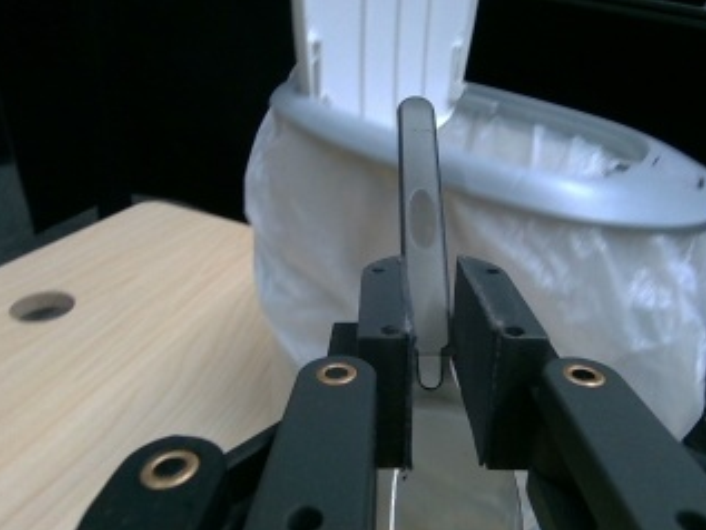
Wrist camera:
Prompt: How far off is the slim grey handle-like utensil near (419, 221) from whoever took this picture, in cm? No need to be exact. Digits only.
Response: 12

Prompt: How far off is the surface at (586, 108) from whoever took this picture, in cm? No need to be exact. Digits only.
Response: 114

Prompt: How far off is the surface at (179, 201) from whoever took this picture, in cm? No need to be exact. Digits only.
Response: 189

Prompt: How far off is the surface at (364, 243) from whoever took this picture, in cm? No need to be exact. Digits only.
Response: 20

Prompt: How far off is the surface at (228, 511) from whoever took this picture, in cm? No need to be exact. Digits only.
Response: 6

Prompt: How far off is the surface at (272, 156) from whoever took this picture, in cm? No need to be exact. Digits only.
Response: 22

